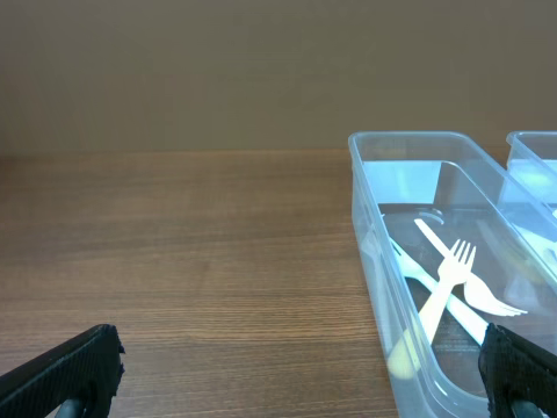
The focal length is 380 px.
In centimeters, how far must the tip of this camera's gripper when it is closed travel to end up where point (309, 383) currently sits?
19.5

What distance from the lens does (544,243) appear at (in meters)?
0.288

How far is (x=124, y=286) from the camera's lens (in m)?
0.362

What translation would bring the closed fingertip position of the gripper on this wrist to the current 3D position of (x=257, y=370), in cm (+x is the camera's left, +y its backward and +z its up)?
(2.1, -18.3, -8.5)

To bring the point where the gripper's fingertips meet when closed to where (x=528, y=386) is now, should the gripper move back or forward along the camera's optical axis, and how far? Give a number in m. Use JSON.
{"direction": "back", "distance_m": 0.023}

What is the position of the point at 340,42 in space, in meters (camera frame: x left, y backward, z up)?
(-0.089, -0.530, 0.237)

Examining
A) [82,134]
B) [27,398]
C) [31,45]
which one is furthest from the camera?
[82,134]

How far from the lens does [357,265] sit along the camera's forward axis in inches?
14.67

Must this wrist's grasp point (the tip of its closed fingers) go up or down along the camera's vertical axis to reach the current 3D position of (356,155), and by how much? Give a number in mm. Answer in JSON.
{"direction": "up", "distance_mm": 86}

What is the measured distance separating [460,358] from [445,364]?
0.014m

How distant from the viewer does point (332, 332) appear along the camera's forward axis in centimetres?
30.3

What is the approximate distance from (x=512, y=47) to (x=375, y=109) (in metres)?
0.214

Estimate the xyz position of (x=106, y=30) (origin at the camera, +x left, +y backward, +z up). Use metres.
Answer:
(0.236, -0.531, 0.245)

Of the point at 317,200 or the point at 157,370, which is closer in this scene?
the point at 157,370

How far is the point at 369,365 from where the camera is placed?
0.276 metres

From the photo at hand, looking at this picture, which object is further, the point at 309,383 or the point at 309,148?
the point at 309,148

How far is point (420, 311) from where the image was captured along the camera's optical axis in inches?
12.20

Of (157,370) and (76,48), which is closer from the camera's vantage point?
(157,370)

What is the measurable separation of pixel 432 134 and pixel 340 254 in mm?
166

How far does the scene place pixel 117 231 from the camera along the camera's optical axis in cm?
43.8

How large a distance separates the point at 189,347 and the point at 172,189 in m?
0.268

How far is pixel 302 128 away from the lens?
23.79 inches

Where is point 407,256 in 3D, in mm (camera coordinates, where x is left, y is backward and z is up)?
(-131, -371, -47)

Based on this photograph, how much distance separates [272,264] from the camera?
1.243 ft

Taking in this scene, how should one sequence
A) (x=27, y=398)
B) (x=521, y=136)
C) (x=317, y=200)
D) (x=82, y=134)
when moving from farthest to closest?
(x=82, y=134) → (x=317, y=200) → (x=521, y=136) → (x=27, y=398)

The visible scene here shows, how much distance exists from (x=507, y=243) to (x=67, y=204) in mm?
505

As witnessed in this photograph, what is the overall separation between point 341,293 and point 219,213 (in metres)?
0.191
